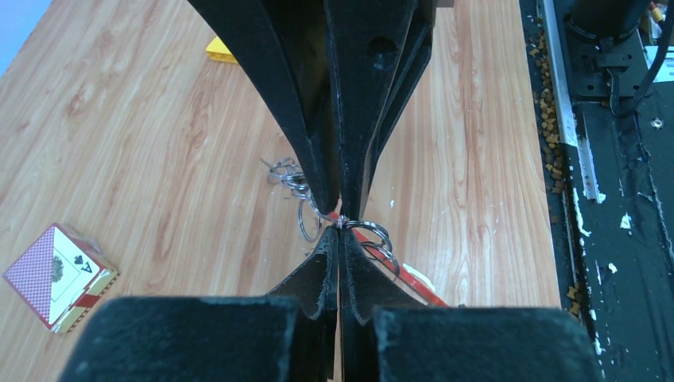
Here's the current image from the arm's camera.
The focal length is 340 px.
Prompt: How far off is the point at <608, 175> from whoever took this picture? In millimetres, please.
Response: about 308 mm

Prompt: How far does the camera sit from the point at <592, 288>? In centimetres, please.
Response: about 27.2 cm

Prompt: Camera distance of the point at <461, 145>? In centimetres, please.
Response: about 34.1 cm

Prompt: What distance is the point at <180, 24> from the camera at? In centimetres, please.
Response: about 48.3 cm

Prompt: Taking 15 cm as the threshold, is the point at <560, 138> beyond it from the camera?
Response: yes

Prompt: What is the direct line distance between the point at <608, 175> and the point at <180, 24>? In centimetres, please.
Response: about 55.0 cm

